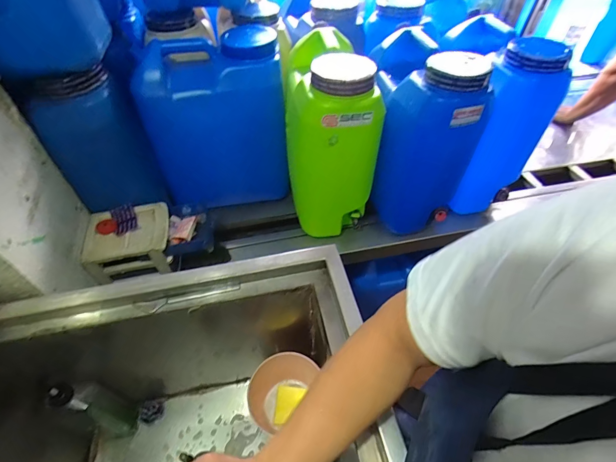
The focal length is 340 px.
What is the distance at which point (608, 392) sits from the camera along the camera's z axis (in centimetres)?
15.5

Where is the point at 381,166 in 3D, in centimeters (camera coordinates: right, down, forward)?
(17.6, -15.5, 81.9)

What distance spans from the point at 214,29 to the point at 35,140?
0.665 m

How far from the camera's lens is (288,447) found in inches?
13.07

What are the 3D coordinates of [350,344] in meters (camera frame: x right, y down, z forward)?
(0.044, 0.117, 0.353)

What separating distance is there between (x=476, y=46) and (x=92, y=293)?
39.91 inches

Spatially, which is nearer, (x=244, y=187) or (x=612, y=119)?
(x=244, y=187)

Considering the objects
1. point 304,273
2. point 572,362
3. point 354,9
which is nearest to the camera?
point 572,362

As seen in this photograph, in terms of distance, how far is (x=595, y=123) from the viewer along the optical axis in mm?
1420

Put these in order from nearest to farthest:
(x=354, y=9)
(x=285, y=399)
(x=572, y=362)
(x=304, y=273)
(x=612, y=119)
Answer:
(x=572, y=362), (x=304, y=273), (x=285, y=399), (x=354, y=9), (x=612, y=119)

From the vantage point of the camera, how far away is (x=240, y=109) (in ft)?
2.535

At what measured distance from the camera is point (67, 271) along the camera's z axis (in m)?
0.632

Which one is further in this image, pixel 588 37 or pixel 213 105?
pixel 588 37

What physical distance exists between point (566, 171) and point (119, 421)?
1512 millimetres

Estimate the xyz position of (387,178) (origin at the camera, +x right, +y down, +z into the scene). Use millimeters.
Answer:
(197, -131, 850)

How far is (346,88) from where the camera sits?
23.41 inches

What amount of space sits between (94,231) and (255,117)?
1.416ft

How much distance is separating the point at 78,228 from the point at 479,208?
1009mm

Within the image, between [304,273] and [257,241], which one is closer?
[304,273]

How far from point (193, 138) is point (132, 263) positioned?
0.313 metres

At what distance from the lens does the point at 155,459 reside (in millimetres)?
747

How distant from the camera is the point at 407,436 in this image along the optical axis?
1.315ft

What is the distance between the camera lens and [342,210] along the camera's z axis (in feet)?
2.830
